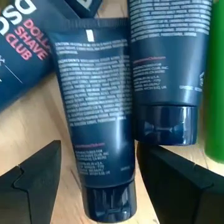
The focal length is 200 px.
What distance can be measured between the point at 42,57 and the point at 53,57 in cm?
1.4

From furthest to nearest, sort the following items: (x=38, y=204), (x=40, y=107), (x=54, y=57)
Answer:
(x=40, y=107) > (x=54, y=57) > (x=38, y=204)

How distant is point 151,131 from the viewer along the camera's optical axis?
3.52 inches

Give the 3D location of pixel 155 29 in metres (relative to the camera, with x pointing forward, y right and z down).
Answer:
(0.086, 0.018, -0.034)

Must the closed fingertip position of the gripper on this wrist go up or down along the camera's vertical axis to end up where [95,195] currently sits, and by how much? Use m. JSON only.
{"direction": "down", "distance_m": 0.020}

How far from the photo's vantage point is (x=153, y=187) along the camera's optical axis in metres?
0.090

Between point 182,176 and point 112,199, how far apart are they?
0.037 meters

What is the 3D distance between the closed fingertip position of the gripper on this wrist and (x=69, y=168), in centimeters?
2.8

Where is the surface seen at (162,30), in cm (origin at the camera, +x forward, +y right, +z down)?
(8.6, 2.0, -3.3)

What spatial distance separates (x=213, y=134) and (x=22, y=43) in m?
0.101

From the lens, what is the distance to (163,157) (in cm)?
8.4

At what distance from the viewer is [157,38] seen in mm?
86

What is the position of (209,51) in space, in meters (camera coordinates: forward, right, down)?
(0.099, 0.044, -0.028)

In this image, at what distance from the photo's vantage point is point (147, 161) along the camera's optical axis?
9.5 cm

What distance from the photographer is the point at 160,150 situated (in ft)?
0.304

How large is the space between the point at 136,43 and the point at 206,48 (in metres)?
0.030

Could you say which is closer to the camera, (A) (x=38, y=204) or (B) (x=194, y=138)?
(A) (x=38, y=204)

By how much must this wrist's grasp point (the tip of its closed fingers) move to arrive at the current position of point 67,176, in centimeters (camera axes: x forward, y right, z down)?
(1.0, -2.2, 2.0)

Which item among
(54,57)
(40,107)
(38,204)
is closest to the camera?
(38,204)

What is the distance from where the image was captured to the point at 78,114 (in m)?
0.087

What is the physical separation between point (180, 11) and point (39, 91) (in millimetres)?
80

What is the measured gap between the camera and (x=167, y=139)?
0.289 feet

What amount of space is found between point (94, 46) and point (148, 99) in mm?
33

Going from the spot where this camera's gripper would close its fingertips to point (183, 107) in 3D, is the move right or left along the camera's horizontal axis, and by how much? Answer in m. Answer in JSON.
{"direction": "right", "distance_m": 0.034}

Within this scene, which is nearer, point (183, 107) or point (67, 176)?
point (183, 107)

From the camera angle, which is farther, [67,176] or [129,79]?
[67,176]

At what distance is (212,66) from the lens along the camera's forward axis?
0.099m
